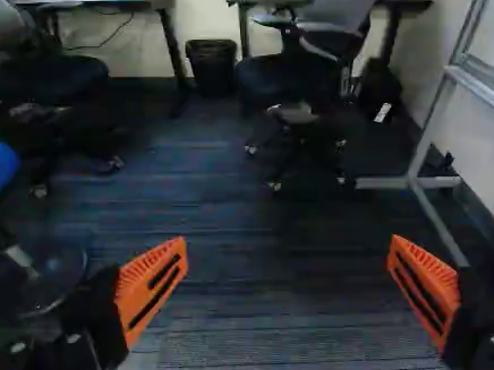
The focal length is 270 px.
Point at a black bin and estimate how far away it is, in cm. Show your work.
Position in the image: (212, 57)
Endpoints: (211, 40), (211, 96)
Apparent size = 96 - 40 = 56 px
Physical size ~ 42.6 cm
Distance from the camera = focal length * physical size / apparent size = 270 * 42.6 / 56 = 205.4 cm
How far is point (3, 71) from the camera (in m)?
1.258
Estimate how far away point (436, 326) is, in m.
0.127
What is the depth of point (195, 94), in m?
2.341
